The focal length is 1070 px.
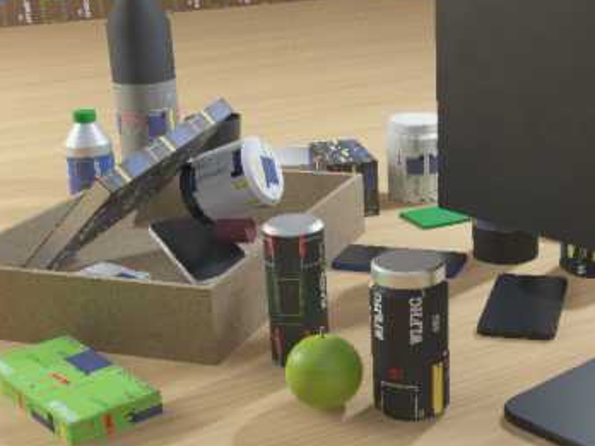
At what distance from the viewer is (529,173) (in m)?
0.87

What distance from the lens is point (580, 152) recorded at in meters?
0.82

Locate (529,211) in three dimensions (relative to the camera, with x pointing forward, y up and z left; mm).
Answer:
(880, 10, -192)

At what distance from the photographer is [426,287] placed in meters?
0.82

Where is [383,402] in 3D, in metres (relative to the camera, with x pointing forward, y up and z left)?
(0.856, -0.144, -0.069)

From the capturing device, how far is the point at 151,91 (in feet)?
4.97

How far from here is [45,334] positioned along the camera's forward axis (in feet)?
3.44

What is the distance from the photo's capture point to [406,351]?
83.1cm

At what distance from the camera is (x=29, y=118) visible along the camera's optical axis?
83.14 inches

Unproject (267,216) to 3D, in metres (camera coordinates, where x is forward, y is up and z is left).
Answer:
(1.369, 0.008, 0.037)

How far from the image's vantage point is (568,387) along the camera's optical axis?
873mm

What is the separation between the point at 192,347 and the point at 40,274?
164 millimetres

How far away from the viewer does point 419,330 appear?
82.6 centimetres
